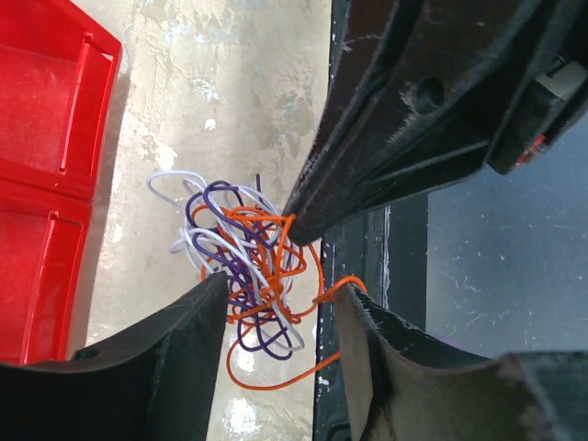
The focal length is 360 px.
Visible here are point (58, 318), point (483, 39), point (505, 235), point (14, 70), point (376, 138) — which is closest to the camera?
point (483, 39)

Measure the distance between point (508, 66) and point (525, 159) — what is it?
0.049m

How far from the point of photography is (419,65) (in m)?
0.088

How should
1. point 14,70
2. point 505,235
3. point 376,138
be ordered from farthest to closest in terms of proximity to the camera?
1. point 505,235
2. point 14,70
3. point 376,138

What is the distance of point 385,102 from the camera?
0.325 ft

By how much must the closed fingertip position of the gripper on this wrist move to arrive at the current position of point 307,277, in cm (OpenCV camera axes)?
(1.5, 2.4, 17.2)

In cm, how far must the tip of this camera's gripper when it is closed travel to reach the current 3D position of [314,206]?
3.8

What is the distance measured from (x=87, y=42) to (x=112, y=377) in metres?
0.263

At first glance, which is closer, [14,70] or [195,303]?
[195,303]

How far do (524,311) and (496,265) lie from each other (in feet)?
0.207

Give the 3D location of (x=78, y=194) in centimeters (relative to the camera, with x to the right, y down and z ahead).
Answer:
(-14.5, -1.9, 23.2)

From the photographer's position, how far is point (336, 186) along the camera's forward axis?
0.122m

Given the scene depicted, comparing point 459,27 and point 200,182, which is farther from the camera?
point 200,182

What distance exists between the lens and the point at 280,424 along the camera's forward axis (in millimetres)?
298

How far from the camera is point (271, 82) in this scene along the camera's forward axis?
33.0cm

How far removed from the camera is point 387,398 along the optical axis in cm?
6.8

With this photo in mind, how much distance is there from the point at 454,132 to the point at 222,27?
0.898 ft

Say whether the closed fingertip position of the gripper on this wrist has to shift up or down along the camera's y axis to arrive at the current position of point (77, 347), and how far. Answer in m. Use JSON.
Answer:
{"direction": "down", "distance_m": 0.066}

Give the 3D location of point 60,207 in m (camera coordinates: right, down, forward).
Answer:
(-0.150, -0.010, 0.221)

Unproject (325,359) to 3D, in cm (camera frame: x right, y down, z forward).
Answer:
(2.3, 12.0, 31.5)

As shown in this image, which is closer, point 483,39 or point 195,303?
point 483,39

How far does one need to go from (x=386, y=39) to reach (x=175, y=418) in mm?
109

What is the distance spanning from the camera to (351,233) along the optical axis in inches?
13.21

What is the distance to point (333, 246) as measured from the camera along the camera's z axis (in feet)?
1.080

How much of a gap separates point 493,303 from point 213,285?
351 millimetres

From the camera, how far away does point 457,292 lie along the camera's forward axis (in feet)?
1.194

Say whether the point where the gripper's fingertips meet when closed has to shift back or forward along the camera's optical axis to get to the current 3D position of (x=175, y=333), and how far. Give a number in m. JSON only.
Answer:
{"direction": "back", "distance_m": 0.062}
